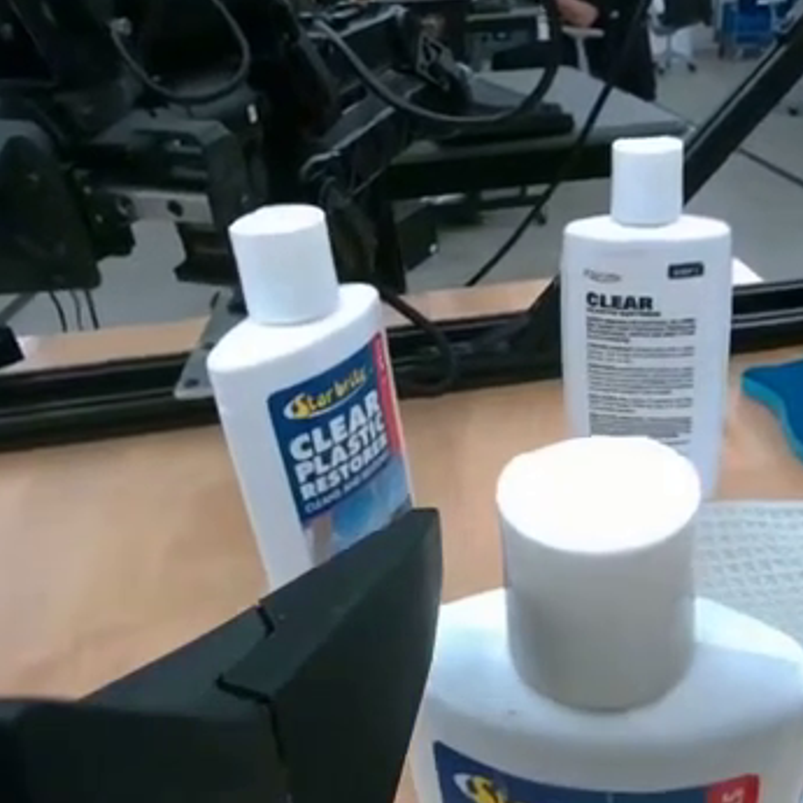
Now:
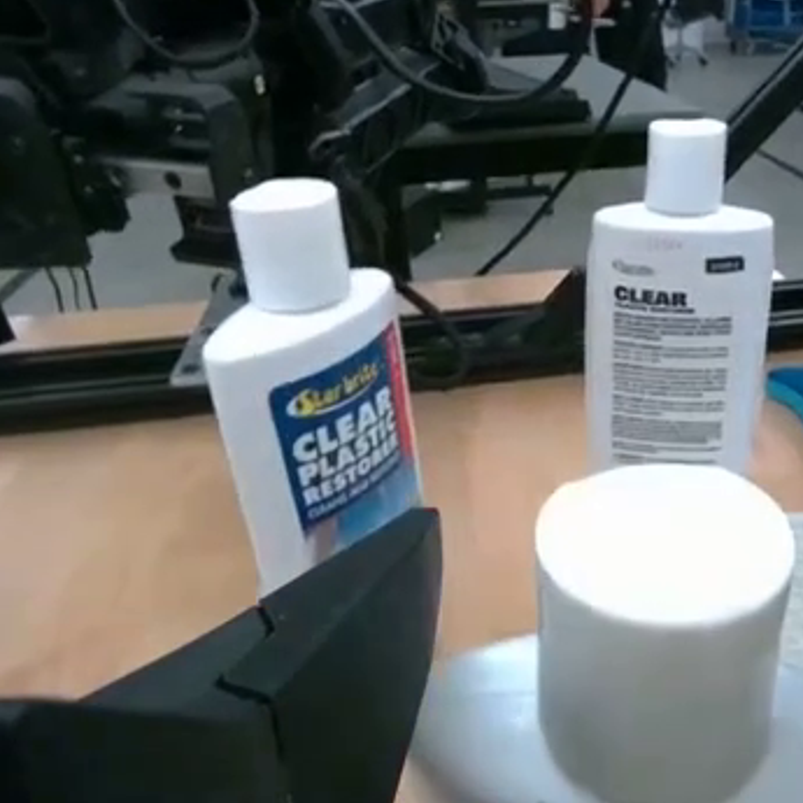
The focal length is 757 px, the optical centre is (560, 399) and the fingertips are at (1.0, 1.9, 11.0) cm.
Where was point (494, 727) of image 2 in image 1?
[471, 656]
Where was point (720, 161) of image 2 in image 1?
[678, 176]
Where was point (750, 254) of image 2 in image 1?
[709, 260]
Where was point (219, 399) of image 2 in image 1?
[223, 405]
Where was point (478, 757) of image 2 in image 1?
[458, 680]
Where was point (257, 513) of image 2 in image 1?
[259, 511]
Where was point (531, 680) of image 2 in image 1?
[501, 617]
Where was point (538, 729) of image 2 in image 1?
[507, 653]
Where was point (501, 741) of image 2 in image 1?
[477, 665]
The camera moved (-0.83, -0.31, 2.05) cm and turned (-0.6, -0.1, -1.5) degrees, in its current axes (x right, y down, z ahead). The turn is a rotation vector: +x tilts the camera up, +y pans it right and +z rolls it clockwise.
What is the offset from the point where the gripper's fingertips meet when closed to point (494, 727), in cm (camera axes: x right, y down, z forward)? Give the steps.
Match in image 1: (471, 656)
Lens distortion: small
Corrected for the turn = (471, 656) rotated by (0.6, 0.1, 1.5) degrees = (466, 645)
Parallax in y = 645 − 727 = -82 px
Pixels from centre = 645 − 399 = 246 px
Depth = (focal length × move down − pixels from centre × move ahead) ÷ parallax = (757 × (-0.31) − 246 × 2.05) ÷ (-82) = (-234.67 − 504.3) ÷ (-82) = -738.97 ÷ (-82) = 9.0 cm
Right of the camera = (x − centre x) × depth ÷ focal length = (494 − 560) × 9.0 ÷ 757 = -0.8 cm
Down from the camera = (y − centre y) × depth ÷ focal length = (727 − 399) × 9.0 ÷ 757 = 3.9 cm
From the fingertips = (right, down, depth) − fingertips = (-0.8, 3.9, 9.0) − (1.0, 1.9, 11.0) = (-1.8, 2.0, -2.0) cm
Would closing now pinch that exact spot? maybe
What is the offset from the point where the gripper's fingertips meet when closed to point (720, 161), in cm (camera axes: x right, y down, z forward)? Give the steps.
Match in image 1: (678, 176)
Lens distortion: small
Corrected for the turn = (678, 176) rotated by (0.6, 0.1, 1.5) degrees = (686, 170)
Parallax in x = 686 − 720 = -34 px
Pixels from centre = 686 − 560 = 126 px
Depth = (focal length × move right − pixels from centre × move ahead) ÷ parallax = (757 × (-0.83) − 126 × 2.05) ÷ (-34) = (-628.31 − 258.3) ÷ (-34) = -886.61 ÷ (-34) = 26.1 cm
Right of the camera = (x − centre x) × depth ÷ focal length = (720 − 560) × 26.1 ÷ 757 = 5.5 cm
Down from the camera = (y − centre y) × depth ÷ focal length = (161 − 399) × 26.1 ÷ 757 = -8.2 cm
From the fingertips = (right, down, depth) − fingertips = (5.5, -8.2, 26.1) − (1.0, 1.9, 11.0) = (4.5, -10.1, 15.1) cm
Would closing now pinch that exact spot? no
